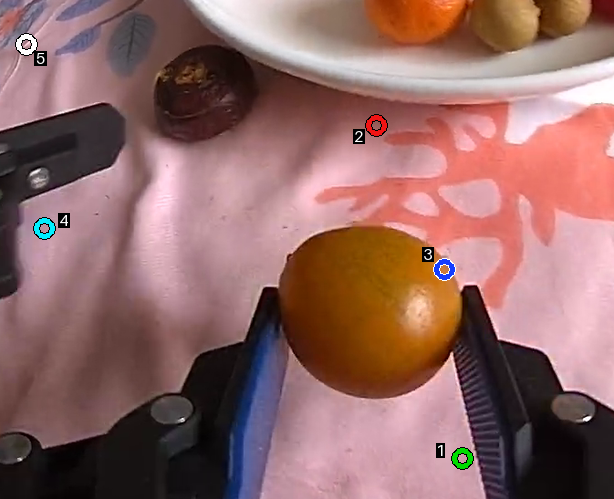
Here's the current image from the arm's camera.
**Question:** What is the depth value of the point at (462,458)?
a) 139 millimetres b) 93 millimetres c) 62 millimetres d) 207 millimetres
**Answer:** a) 139 millimetres

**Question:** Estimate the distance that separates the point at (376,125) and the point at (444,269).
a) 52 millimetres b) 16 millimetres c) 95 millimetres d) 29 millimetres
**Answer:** c) 95 millimetres

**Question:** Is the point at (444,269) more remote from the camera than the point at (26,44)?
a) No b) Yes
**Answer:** a) No

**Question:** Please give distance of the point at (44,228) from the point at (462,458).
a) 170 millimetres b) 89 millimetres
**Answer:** a) 170 millimetres

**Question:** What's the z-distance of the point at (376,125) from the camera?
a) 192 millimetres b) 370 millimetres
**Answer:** a) 192 millimetres

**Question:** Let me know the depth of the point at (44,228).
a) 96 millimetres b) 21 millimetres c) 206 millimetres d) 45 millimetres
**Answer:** c) 206 millimetres

